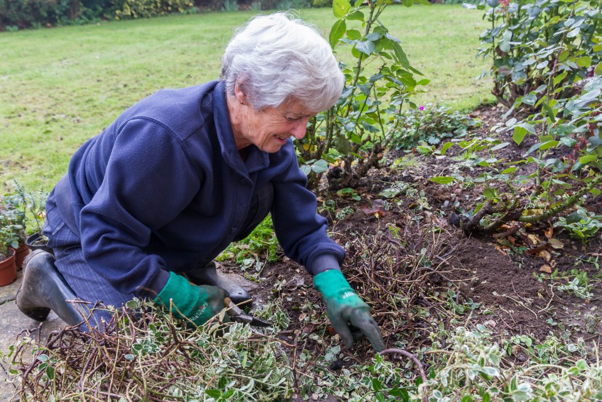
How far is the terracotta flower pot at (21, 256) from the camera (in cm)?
274.4
